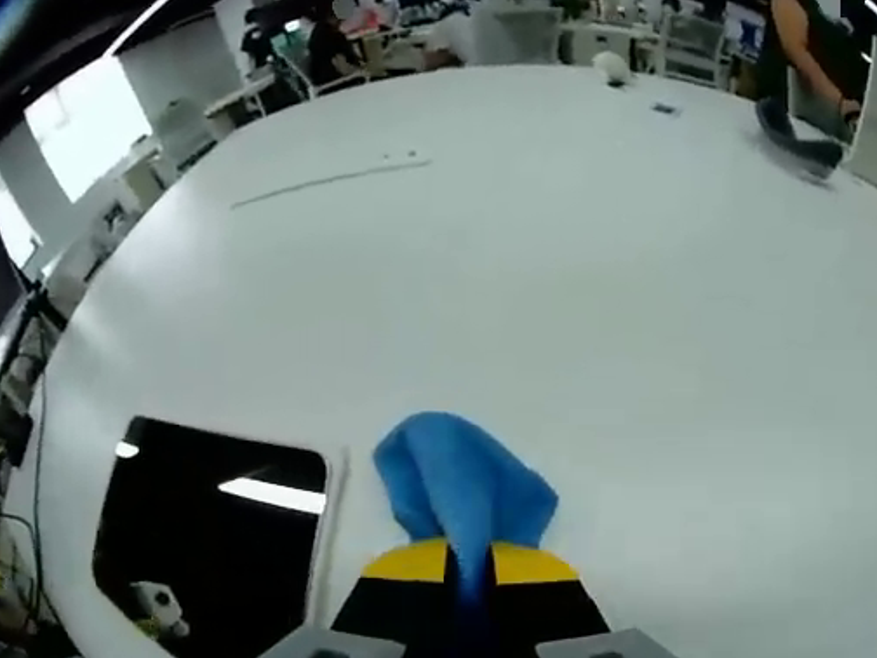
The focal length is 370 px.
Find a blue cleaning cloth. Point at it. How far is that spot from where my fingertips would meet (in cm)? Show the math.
Where the fingertips would meet: at (482, 526), depth ≈ 12.8 cm
Blue cleaning cloth: at (458, 490), depth ≈ 10.9 cm
Ahead = object depth - fingertip depth = 10.9 - 12.8 = -1.9 cm
Right of the fingertips ≈ -0.9 cm
Down from the fingertips ≈ -2.1 cm
Straight-line distance = sqrt(ahead^2 + right^2 + down^2) = sqrt((-1.9)^2 + (-0.9)^2 + (-2.1)^2) = 3.0 cm
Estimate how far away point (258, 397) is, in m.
0.221
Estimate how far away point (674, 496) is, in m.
0.148
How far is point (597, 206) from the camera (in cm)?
27.2
